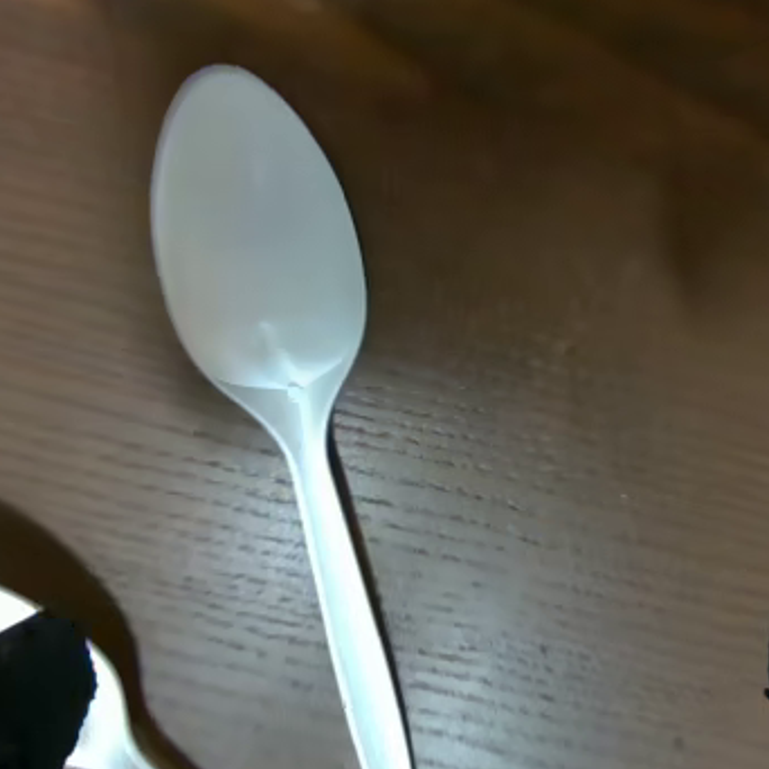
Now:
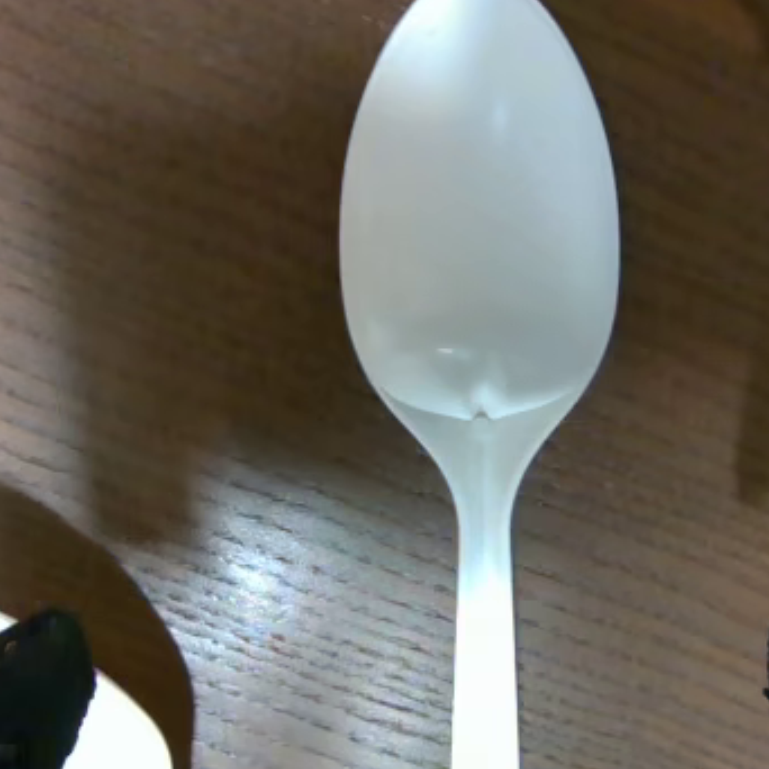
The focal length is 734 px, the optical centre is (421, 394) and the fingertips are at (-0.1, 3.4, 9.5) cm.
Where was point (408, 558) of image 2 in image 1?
[270, 502]
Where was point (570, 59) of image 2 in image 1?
[294, 119]
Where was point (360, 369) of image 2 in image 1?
[195, 366]
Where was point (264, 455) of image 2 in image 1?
[147, 439]
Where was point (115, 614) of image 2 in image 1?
[67, 580]
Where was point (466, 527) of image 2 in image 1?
[301, 471]
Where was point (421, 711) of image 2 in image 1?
[309, 625]
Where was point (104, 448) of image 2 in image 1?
[33, 452]
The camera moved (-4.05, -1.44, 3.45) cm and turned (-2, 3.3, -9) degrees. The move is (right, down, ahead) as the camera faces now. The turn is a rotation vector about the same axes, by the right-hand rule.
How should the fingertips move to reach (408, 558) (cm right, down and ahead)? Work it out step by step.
Same point in image 1: (270, 502)
Lens distortion: small
With the camera's turn undone = (270, 502) rotated by (2, -3.3, 9) degrees = (213, 449)
Disparity in x = 213 - 408 = -195 px
Pixels from centre = 213 - 421 = -208 px
Depth = (focal length * move right - pixels from centre * move ahead) / disparity = (734 * (-4.05) - (-208) * 3.45) / (-195) = (-2972.7 - (-717.6)) / (-195) = -2255.1 / (-195) = 11.6 cm
Right of the camera = (x - centre x) * depth / focal length = (408 - 421) * 11.6 / 734 = -0.2 cm
Down from the camera = (y - centre y) * depth / focal length = (558 - 394) * 11.6 / 734 = 2.6 cm
Offset = (right, down, depth) - fingertips = (-0.2, 2.6, 11.6) - (-0.1, 3.4, 9.5) = (-0.1, -0.8, 2.1) cm
Between the fingers? no
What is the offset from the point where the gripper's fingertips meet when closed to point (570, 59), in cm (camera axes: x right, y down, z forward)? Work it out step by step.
Same point in image 1: (294, 119)
Lens distortion: small
With the camera's turn undone = (294, 119) rotated by (2, -3.3, 9) degrees = (296, 66)
Disparity in x = 296 - 570 = -274 px
Pixels from centre = 296 - 421 = -125 px
Depth = (focal length * move right - pixels from centre * move ahead) / disparity = (734 * (-4.05) - (-125) * 3.45) / (-274) = (-2972.7 - (-431.25)) / (-274) = -2541.45 / (-274) = 9.3 cm
Right of the camera = (x - centre x) * depth / focal length = (570 - 421) * 9.3 / 734 = 1.9 cm
Down from the camera = (y - centre y) * depth / focal length = (59 - 394) * 9.3 / 734 = -4.2 cm
Offset = (right, down, depth) - fingertips = (1.9, -4.2, 9.3) - (-0.1, 3.4, 9.5) = (2.0, -7.6, -0.2) cm
Between the fingers? no
